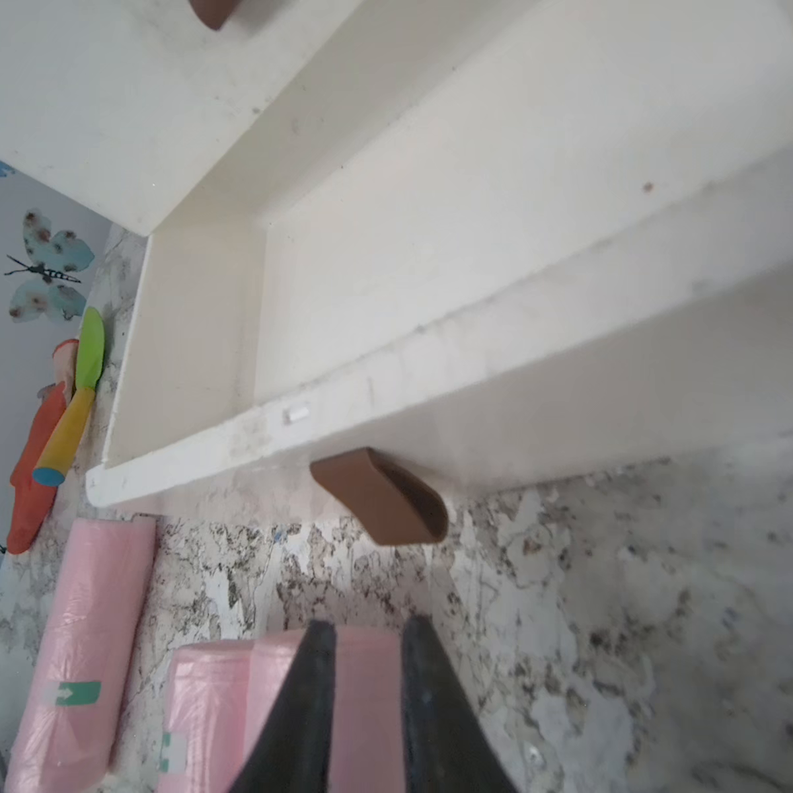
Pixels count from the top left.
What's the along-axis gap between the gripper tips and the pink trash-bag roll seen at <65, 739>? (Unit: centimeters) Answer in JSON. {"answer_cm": 7}
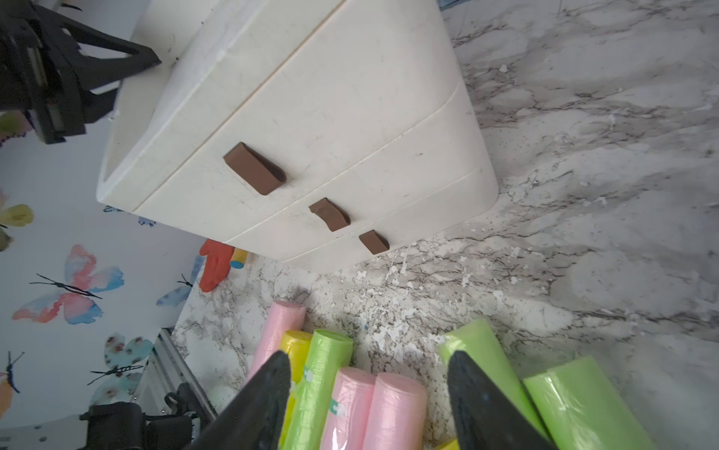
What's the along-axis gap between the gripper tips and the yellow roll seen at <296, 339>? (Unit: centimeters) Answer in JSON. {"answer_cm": 15}
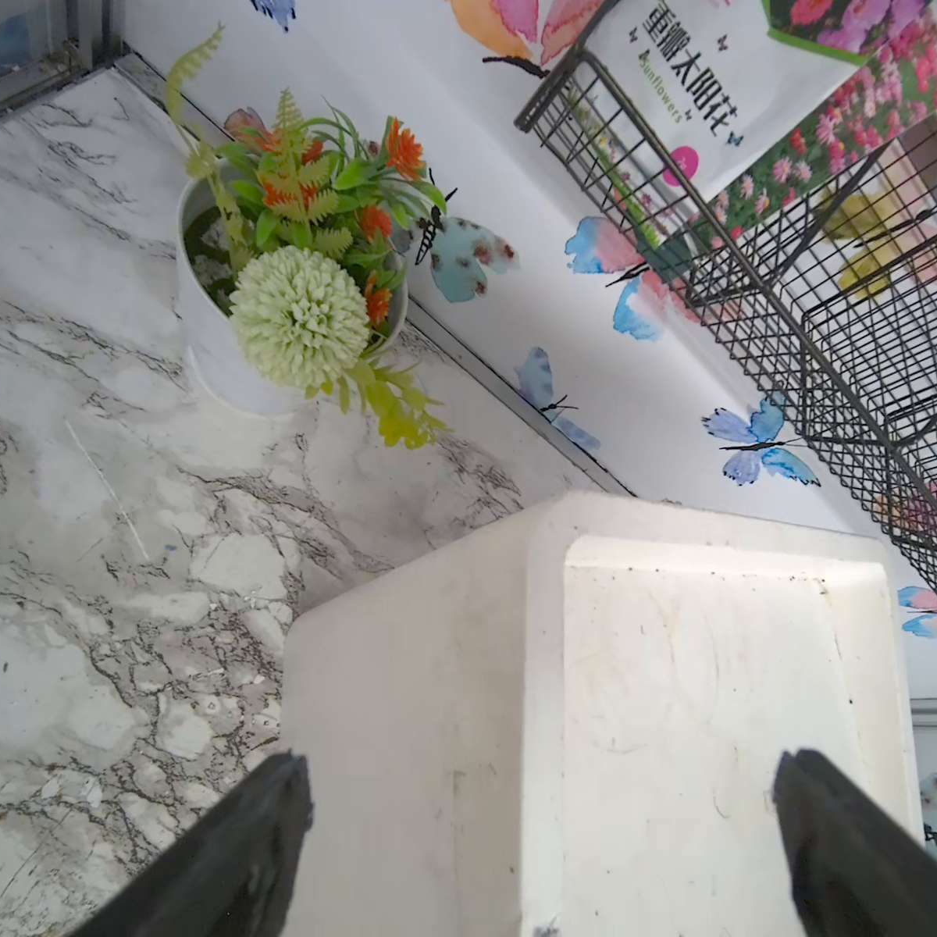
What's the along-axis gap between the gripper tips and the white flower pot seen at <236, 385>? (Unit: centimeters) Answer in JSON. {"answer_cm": 27}
